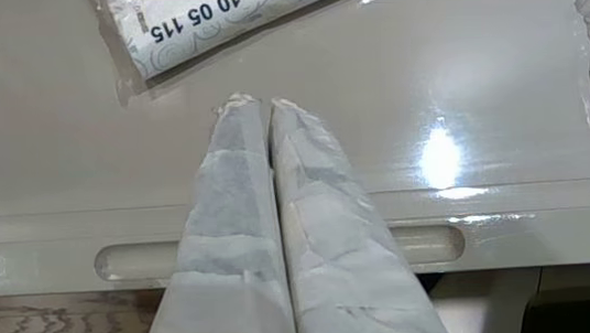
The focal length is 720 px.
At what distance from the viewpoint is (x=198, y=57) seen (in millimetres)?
472

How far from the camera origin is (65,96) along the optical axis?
0.463 metres

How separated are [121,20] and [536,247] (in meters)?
0.277

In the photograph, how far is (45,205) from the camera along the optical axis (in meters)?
0.450

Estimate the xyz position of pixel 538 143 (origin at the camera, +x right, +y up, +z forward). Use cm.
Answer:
(15.0, 1.4, 47.1)

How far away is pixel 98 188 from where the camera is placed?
0.454 metres

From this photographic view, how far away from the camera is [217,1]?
43.7cm

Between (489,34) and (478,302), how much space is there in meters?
0.227

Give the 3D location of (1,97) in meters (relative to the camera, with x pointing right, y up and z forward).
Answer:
(-0.197, 0.046, 0.461)

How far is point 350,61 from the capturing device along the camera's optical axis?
47.6 cm

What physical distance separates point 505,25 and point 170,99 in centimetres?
22.3

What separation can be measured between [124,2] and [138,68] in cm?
4.2

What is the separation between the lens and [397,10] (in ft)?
1.588

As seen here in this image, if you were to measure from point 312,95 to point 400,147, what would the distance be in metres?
0.065

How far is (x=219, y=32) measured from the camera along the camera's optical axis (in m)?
0.444

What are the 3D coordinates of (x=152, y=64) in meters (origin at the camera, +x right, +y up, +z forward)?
(-0.089, 0.063, 0.440)

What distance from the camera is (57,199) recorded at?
1.480 feet
